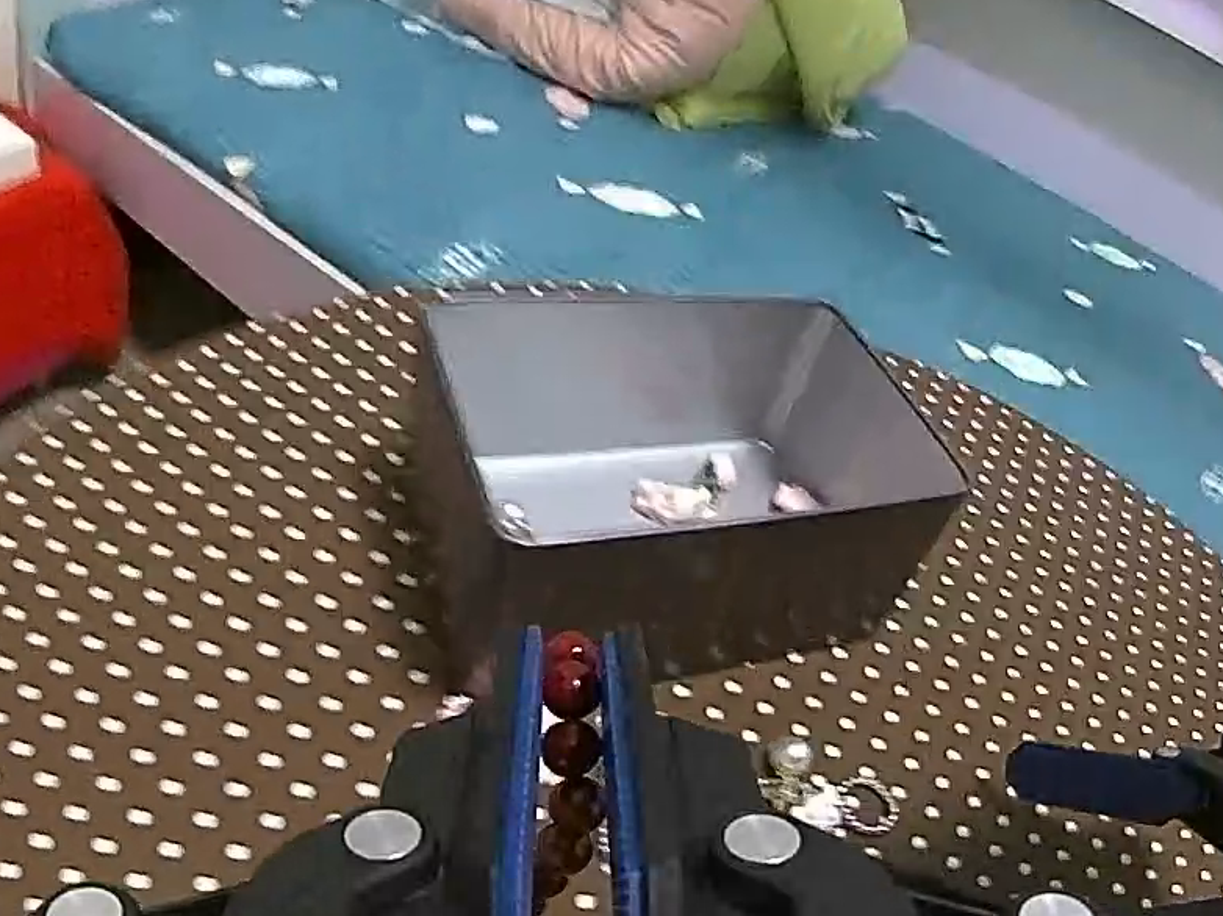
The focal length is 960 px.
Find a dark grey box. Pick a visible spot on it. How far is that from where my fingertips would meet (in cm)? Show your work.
Where the fingertips would meet: pixel (568, 659), depth ≈ 13.1 cm
Dark grey box: pixel (546, 408), depth ≈ 30.8 cm
Ahead = object depth - fingertip depth = 30.8 - 13.1 = 17.7 cm
Right of the fingertips ≈ -0.7 cm
Down from the fingertips ≈ -3.5 cm
Total distance = √(ahead² + right² + down²) = √(17.7² + (-0.7)² + (-3.5)²) = 18.1 cm
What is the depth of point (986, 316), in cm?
110.2
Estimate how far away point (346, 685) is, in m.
0.242
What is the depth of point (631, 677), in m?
0.106
